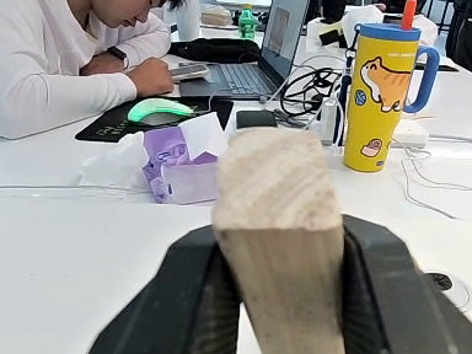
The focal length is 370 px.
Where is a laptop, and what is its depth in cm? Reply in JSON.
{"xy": [229, 80], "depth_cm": 95.1}
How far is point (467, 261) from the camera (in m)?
0.418
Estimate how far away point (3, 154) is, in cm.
57.6
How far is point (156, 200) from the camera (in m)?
0.489
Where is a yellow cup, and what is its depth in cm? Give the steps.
Pixel: (387, 53)
Endpoints: (379, 170), (402, 29)
Apparent size = √((402 − 379)² + (170 − 29)²) = 143 px
Real size ≈ 20.6 cm
Distance from the camera = focal length × real size ÷ apparent size = 370 × 20.6 ÷ 143 = 53.3 cm
